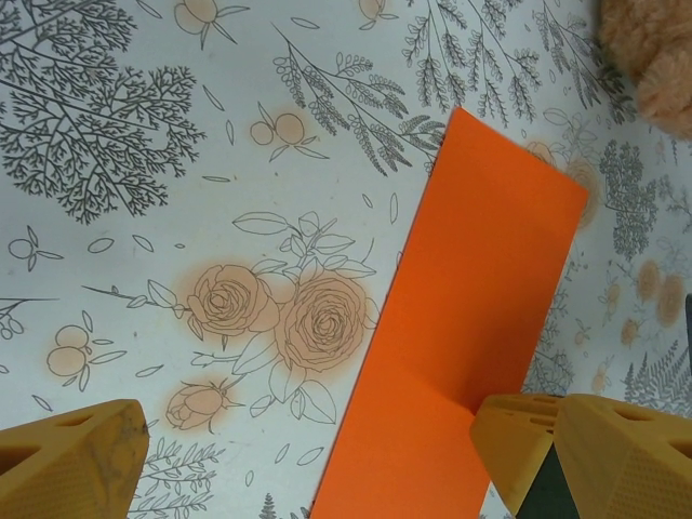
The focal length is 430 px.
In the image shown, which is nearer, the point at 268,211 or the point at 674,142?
the point at 268,211

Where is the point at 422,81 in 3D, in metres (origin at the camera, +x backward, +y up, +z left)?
(-0.183, 0.077, -0.035)

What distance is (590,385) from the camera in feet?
0.91

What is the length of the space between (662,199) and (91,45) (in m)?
0.34

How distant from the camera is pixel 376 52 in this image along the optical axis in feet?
0.56

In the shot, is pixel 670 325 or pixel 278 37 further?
pixel 670 325

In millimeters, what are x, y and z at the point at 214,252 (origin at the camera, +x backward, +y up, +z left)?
(-150, 3, 45)

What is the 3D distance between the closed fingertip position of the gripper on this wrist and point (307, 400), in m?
0.09

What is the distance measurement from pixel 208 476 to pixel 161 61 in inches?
5.79

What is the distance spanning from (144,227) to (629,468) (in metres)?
0.14

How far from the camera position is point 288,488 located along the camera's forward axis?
17.7 centimetres

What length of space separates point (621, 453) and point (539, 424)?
108 mm

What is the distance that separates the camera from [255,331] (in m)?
0.16

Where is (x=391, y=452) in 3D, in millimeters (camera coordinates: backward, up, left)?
(-198, -90, -24)

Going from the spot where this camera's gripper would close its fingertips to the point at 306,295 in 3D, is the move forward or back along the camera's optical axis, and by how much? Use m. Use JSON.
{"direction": "forward", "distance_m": 0.076}

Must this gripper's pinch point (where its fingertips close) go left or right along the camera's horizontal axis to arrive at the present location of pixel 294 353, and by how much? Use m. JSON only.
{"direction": "left", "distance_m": 0.021}

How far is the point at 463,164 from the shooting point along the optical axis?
0.658ft

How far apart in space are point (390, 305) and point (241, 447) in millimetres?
84

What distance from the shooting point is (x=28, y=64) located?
118mm

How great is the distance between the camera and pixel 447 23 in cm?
18.6

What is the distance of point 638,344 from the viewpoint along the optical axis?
30.2cm

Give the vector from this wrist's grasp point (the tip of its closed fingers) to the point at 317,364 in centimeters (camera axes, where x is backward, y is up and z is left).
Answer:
(-8.2, -0.8, 1.2)

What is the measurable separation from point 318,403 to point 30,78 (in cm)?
14.9

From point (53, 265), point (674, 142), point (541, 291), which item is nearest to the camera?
point (53, 265)

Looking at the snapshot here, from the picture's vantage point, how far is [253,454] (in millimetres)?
167

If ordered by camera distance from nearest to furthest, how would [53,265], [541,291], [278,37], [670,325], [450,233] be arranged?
[53,265], [278,37], [450,233], [541,291], [670,325]

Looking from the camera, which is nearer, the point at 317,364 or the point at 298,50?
the point at 298,50
